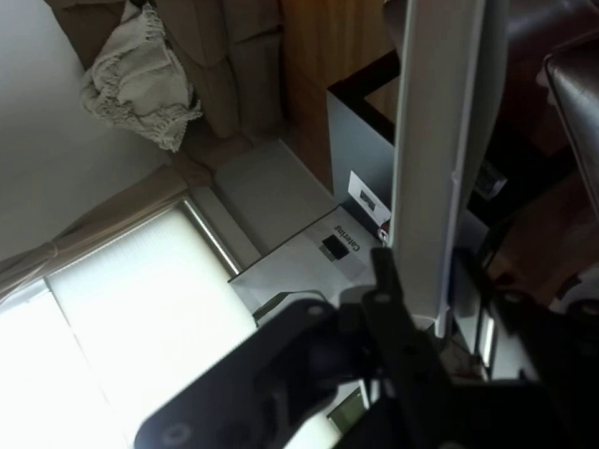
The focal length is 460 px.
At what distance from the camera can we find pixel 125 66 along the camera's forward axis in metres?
2.12

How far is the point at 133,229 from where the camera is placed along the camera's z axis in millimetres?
2425

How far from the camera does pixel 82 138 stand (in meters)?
2.37

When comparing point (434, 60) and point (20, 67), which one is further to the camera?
point (20, 67)

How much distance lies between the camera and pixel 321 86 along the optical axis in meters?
1.95

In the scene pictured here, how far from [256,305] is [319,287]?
0.600ft

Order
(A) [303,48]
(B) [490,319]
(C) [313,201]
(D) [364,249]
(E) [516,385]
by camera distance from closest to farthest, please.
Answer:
(E) [516,385]
(B) [490,319]
(D) [364,249]
(A) [303,48]
(C) [313,201]

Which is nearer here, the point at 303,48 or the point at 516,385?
the point at 516,385

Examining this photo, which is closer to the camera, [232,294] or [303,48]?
[303,48]

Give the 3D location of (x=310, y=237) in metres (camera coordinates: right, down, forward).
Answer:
(0.034, 0.039, 1.369)

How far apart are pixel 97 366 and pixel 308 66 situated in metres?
1.65

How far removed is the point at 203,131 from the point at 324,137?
25.41 inches

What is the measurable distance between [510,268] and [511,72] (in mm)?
706

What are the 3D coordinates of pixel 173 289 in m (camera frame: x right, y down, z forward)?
(-0.613, 0.318, 2.297)

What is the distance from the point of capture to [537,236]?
1339mm

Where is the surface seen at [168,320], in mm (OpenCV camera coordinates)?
(-618, 456, 2228)

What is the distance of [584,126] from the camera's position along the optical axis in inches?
23.39

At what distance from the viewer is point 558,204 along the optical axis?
3.982ft

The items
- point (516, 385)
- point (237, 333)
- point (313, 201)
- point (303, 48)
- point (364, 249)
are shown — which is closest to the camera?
point (516, 385)

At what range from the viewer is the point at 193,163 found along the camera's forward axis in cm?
239.5

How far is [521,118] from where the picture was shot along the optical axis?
115.3 centimetres

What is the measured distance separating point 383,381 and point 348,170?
3.851ft

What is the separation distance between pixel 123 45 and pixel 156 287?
1.12 metres
